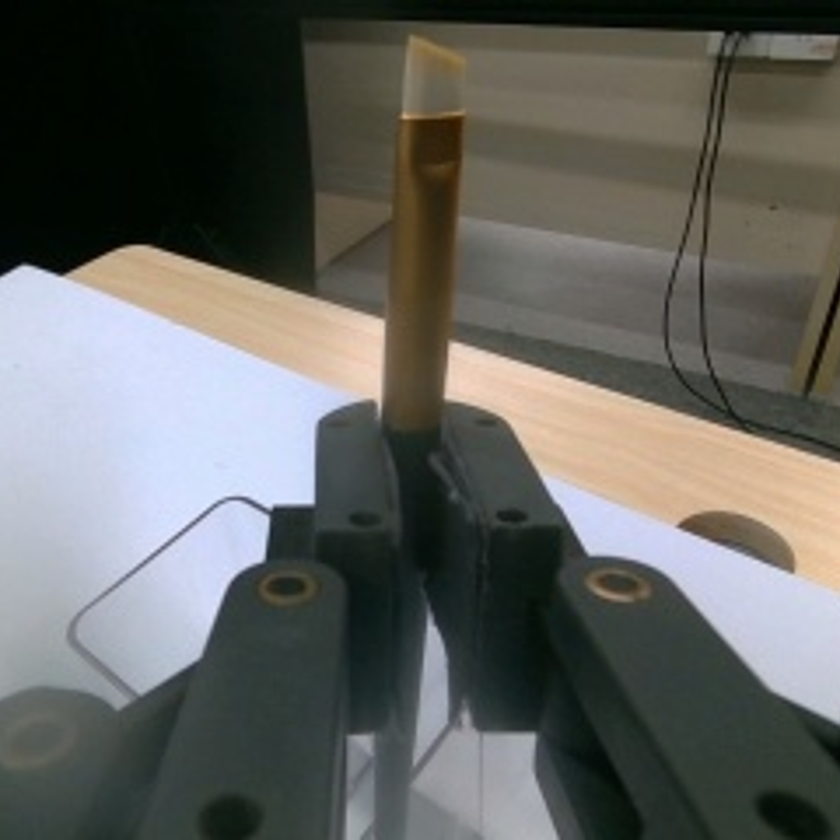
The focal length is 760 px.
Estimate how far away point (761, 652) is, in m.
0.270
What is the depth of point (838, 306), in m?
1.278
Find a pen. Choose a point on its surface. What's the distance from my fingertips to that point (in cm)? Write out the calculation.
Where the fingertips would meet: pixel (398, 462), depth ≈ 11.2 cm
Pen: pixel (421, 246), depth ≈ 9.0 cm
Ahead = object depth − fingertip depth = 9.0 − 11.2 = -2.2 cm
Right of the fingertips ≈ 0.1 cm
Down from the fingertips ≈ -2.7 cm
Total distance = √(ahead² + right² + down²) = √((-2.2)² + 0.1² + (-2.7)²) = 3.5 cm
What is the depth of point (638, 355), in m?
1.606
